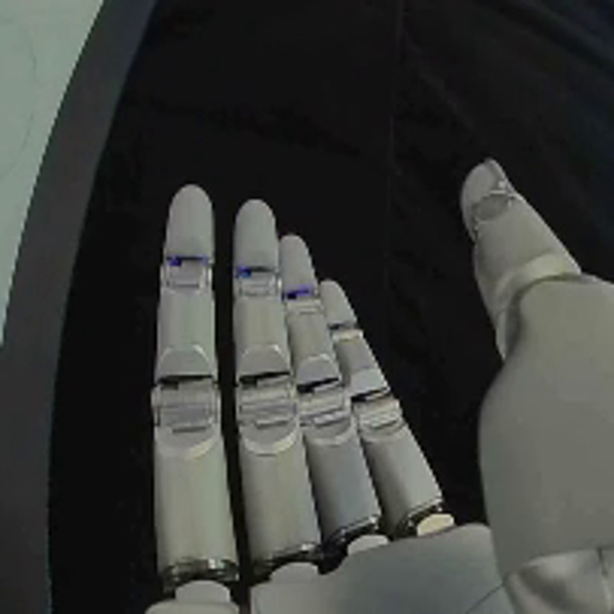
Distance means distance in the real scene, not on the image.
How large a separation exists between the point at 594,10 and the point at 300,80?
1012 millimetres

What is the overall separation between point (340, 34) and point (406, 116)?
0.684ft

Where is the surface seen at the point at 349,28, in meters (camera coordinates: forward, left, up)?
(0.808, -0.063, 0.477)

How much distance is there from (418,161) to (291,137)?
245 millimetres

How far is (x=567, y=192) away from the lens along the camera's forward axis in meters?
0.77

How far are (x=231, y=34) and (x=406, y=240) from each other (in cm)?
49.2

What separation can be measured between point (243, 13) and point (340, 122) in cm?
29.9

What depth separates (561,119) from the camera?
0.82 m

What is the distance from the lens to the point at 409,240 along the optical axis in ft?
2.33

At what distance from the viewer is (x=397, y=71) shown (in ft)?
2.60

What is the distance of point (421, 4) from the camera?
84.5 cm

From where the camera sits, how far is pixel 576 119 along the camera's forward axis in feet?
2.71

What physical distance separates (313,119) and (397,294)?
1.018 feet

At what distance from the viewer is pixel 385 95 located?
0.78 m

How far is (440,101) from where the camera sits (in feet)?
2.59

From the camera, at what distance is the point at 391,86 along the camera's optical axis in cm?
78.4

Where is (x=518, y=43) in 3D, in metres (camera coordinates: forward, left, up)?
(0.856, -0.503, 0.552)

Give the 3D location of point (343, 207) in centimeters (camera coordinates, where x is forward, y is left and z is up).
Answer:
(71.6, -6.1, 14.0)
